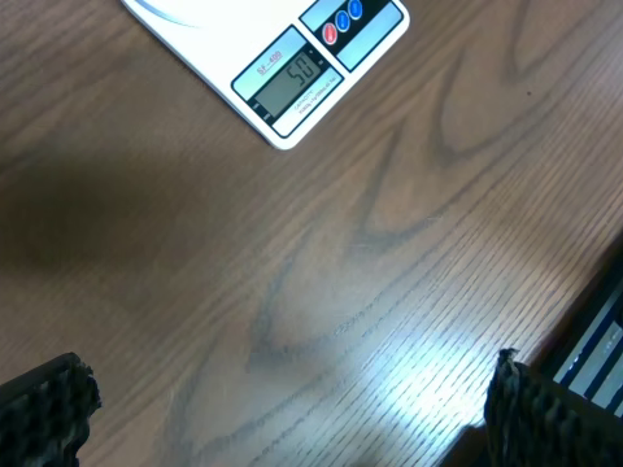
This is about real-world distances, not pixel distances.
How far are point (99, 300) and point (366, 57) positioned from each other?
0.862 feet

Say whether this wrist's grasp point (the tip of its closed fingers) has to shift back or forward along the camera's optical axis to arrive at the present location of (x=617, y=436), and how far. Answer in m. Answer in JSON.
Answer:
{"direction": "back", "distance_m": 0.029}

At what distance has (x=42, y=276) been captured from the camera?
0.279 meters

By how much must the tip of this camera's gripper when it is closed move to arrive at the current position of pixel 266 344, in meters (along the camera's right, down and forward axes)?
(-0.027, 0.045, 0.205)

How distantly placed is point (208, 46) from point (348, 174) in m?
0.138

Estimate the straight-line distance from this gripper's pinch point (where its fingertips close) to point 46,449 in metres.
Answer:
0.051

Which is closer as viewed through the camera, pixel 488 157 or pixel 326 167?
pixel 326 167

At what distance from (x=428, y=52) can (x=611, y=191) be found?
193mm

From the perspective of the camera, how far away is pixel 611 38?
37.8 centimetres

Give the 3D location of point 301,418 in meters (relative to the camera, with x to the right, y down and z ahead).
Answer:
(-0.007, 0.131, 0.298)

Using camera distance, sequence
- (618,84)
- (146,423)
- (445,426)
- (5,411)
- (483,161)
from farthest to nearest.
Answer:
(618,84)
(483,161)
(445,426)
(146,423)
(5,411)

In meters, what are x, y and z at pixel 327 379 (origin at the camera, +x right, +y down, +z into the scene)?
(0.011, 0.105, 0.304)

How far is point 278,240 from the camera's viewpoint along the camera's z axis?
309 mm

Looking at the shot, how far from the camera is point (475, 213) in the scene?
1.110 feet

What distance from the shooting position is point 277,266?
0.307 m

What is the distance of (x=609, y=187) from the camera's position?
36.0 centimetres

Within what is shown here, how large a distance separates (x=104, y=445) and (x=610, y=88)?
489mm

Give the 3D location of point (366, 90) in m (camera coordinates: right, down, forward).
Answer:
(0.043, -0.113, 0.334)

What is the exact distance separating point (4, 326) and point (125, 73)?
19.5 centimetres

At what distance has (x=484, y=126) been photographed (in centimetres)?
34.8

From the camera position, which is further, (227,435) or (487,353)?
(487,353)

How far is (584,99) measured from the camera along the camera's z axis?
1.203 ft

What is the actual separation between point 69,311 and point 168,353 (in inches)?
2.86

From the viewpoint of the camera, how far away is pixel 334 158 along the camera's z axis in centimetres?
32.4

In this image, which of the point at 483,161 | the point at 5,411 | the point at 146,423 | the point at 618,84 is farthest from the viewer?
the point at 618,84

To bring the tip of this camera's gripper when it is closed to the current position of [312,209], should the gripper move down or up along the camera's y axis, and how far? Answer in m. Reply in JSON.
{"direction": "up", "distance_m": 0.052}
